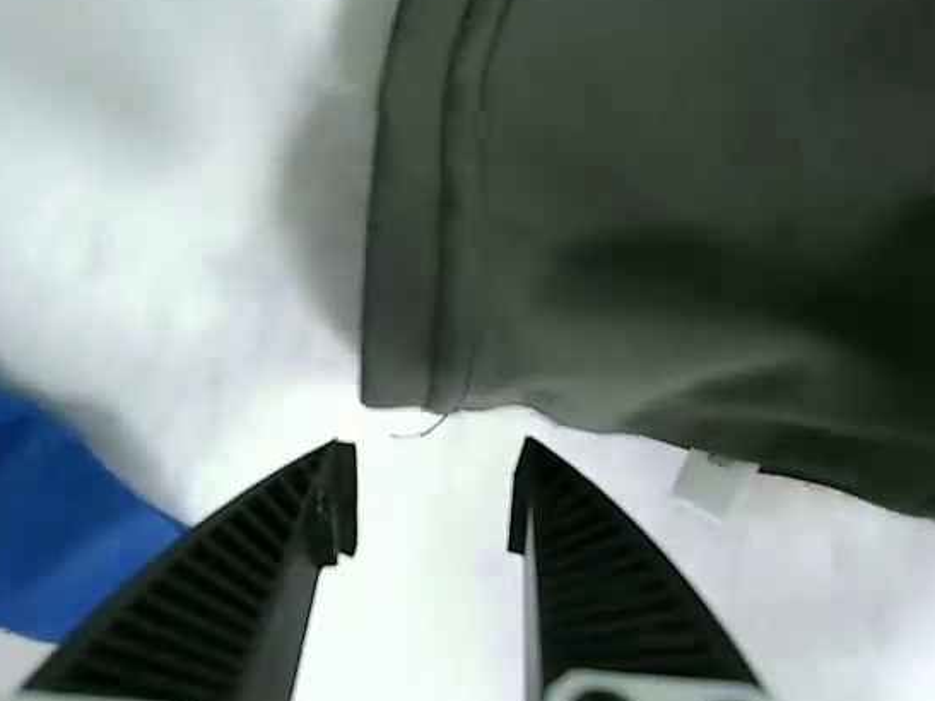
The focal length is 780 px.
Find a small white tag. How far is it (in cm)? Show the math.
Location: (713, 481)
Edge pixels: (699, 512), (726, 459)
Apparent size = sqrt((726 - 699)^2 + (512 - 459)^2) = 59 px
True size: about 1.6 cm
Distance from the camera = focal length * true size / apparent size = 780 * 1.6 / 59 = 21.2 cm
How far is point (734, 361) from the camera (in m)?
0.180
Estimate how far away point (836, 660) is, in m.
0.229
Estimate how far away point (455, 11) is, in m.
0.142
